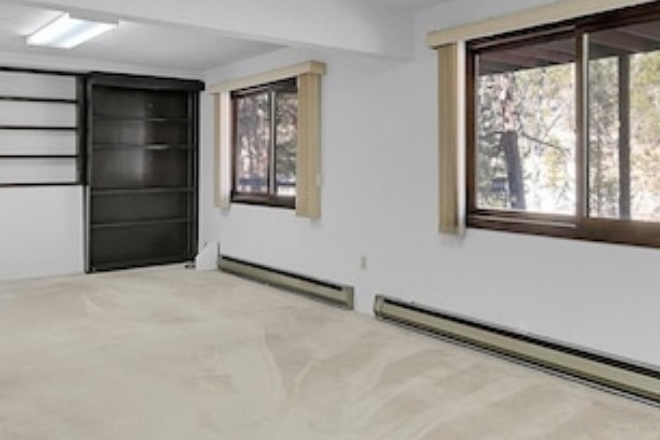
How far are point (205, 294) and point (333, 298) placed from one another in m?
1.28

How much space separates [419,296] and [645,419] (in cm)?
198

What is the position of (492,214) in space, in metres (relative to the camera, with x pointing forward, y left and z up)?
(4.33, -1.10, 0.04)

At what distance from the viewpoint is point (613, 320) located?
355 centimetres

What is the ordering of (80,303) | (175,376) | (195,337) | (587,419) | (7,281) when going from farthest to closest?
(7,281) > (80,303) > (195,337) > (175,376) > (587,419)

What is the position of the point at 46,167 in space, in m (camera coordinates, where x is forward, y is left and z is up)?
(7.28, 3.03, 0.59)

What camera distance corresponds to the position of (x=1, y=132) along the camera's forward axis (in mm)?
6995

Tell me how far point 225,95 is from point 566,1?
4.68 meters

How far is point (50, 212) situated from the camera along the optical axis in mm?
7262

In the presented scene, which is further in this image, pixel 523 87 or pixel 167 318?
pixel 167 318

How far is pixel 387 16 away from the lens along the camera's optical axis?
4.59 meters

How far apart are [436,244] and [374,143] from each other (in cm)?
108

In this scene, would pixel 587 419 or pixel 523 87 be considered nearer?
pixel 587 419

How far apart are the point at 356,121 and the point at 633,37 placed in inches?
99.1

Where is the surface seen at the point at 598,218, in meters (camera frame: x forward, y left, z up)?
(3.64, -1.53, 0.01)

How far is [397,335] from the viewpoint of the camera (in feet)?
15.4

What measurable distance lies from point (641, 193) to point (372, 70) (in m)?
2.50

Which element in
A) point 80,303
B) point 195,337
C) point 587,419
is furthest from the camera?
point 80,303

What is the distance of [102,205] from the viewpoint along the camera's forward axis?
751 centimetres

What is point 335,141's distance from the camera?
575cm

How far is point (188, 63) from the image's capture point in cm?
733

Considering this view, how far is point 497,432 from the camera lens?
118 inches

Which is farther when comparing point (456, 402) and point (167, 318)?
point (167, 318)
